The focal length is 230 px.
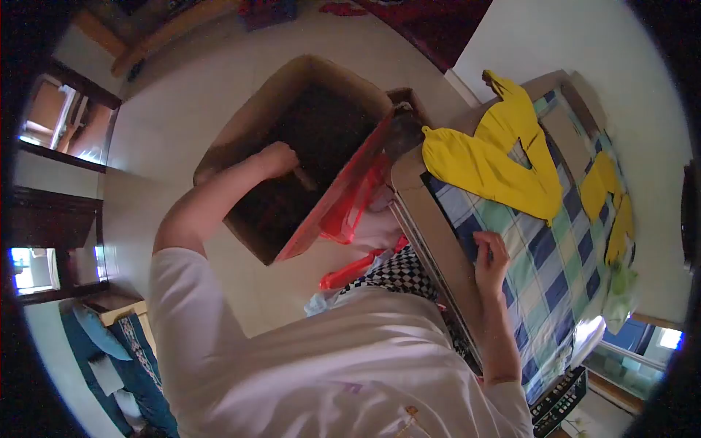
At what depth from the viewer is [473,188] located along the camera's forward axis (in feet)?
1.24

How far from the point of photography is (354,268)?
1012 millimetres

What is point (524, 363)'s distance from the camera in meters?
0.36

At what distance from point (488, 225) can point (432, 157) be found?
0.557 ft

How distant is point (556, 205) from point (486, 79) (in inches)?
14.42

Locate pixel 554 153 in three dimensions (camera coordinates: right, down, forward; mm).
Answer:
(498, -161, 380)

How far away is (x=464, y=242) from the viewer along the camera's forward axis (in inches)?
14.88

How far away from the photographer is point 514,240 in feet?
1.22

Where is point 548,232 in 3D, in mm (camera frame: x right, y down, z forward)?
(440, 36, 374)

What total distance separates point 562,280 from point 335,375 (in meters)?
0.58

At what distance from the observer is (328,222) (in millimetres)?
645

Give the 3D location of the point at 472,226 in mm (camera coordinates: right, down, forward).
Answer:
(216, 17, 379)

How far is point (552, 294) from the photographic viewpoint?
37.1cm

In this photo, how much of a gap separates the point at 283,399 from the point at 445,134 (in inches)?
17.86

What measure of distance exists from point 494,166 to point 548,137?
0.24 meters

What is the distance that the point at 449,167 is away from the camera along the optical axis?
0.38 m

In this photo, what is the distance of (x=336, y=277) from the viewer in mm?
1002

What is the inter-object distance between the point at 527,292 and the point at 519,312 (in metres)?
0.05
